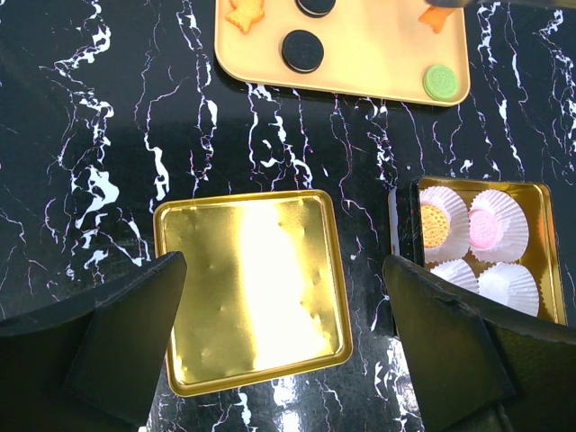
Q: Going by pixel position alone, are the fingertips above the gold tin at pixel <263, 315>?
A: yes
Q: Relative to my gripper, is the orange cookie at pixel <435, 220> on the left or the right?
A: right
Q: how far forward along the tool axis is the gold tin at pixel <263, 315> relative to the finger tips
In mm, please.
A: 68
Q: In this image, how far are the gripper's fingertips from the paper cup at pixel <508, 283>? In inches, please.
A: 13.6
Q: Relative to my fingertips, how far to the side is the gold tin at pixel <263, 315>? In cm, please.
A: left 2.4
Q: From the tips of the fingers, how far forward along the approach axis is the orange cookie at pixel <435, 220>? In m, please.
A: 0.167
